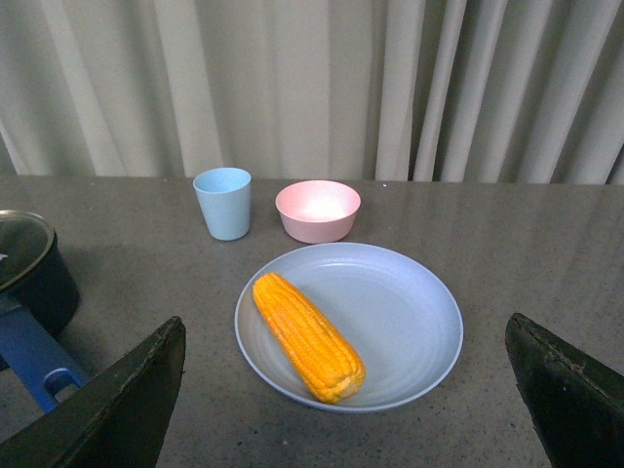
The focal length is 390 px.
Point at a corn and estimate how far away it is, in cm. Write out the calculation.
Location: (322, 356)
Edges: (284, 351), (328, 321)
Span in pixels = √((328 − 284)² + (351 − 321)²) = 53 px
Real span ≈ 4.7 cm
Depth = focal length × real span ÷ span in pixels = 390 × 4.7 ÷ 53 = 34.6 cm
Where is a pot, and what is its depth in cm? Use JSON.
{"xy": [40, 297], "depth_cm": 37.3}
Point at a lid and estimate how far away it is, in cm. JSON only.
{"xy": [26, 238], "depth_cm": 43.2}
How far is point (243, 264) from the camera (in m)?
0.50
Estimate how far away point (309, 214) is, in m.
0.59
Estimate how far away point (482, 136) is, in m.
0.67
